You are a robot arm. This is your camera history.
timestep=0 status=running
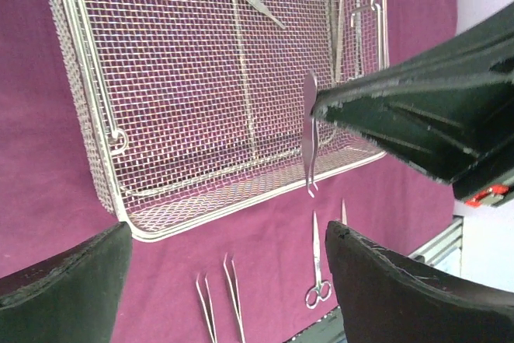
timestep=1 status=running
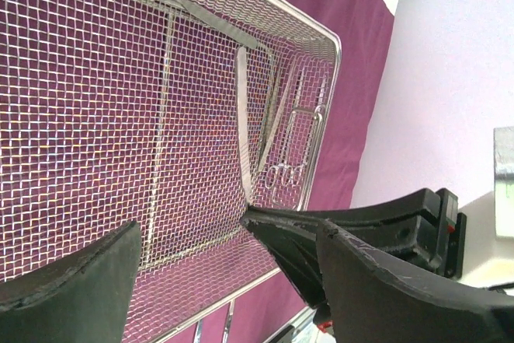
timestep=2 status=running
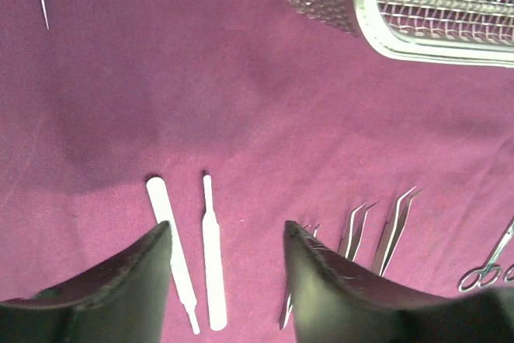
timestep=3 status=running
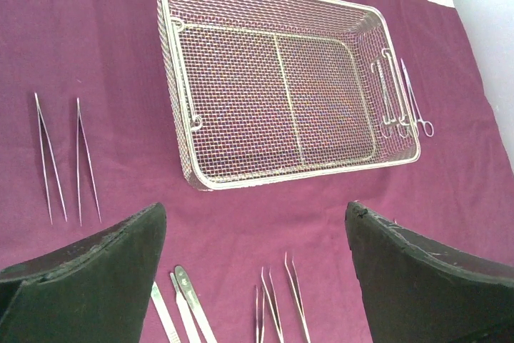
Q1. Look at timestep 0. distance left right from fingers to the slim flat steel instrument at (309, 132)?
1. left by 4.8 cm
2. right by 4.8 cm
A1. 2.

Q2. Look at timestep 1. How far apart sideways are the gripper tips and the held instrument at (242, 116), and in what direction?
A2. right by 1.3 cm

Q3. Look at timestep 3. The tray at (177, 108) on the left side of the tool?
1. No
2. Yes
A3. 2.

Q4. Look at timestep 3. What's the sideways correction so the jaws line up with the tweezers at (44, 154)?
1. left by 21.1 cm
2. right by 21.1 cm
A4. 1.

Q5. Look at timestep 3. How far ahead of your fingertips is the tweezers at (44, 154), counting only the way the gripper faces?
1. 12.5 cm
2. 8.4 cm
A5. 1.

